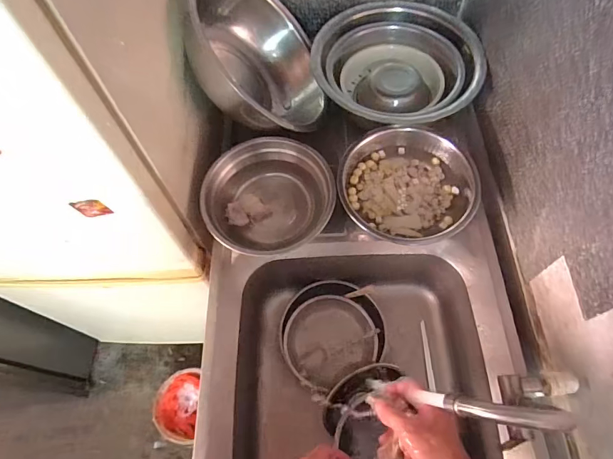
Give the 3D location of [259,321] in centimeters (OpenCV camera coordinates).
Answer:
(-9.3, 18.2, 78.9)

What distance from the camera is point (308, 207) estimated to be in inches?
29.48

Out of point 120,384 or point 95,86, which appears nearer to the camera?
point 95,86

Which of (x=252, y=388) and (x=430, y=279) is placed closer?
(x=252, y=388)

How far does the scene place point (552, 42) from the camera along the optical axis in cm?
56.9

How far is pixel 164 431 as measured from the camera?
4.027ft

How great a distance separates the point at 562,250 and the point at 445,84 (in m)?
0.434

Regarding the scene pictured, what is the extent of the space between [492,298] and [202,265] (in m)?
0.539

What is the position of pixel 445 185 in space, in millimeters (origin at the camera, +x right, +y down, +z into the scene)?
(260, -82, 745)

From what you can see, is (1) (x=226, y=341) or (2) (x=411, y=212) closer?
(1) (x=226, y=341)

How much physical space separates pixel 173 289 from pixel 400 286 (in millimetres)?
868

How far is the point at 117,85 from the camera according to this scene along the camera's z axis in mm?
551

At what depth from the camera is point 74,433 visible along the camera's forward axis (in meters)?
1.285

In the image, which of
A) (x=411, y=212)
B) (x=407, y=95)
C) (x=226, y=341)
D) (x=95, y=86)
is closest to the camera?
(x=95, y=86)

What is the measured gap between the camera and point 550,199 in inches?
23.06

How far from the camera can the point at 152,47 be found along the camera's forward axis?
2.006 ft

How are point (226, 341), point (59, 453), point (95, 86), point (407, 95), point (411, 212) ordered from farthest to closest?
point (59, 453)
point (407, 95)
point (411, 212)
point (226, 341)
point (95, 86)

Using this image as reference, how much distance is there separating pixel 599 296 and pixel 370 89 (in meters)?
0.563

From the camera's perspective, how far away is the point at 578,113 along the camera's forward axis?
51.9cm

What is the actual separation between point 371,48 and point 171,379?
3.638ft

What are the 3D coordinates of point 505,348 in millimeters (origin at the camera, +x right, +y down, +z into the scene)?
(315, 189, 630)

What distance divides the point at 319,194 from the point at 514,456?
512 mm

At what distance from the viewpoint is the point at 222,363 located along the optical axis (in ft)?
2.131
